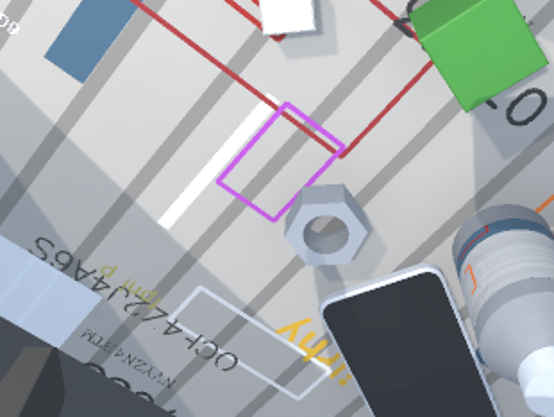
Is the cube at <478, 38> nearer to the point the photo was taken from than the spot at <215, 88>?
yes
Which is the far one, the phone at <415, 367> or the bottle at <526, 308>?
the phone
distance the spot at <374, 394> and the bottle at <526, 308>
Give it in m.
~0.159 metres
Distance from the cube at <478, 38> to the phone at <415, 367> (m)?
~0.220 metres
Using depth, how far is the block at <286, 4> from the nut at <331, 242> (m)?
~0.137 metres
Find which of the block at <286, 4> and the nut at <331, 242> lies farther from the camera.
the nut
What's the 3D distance the spot at <288, 56> to the spot at <258, 185> (m)?
~0.075 metres
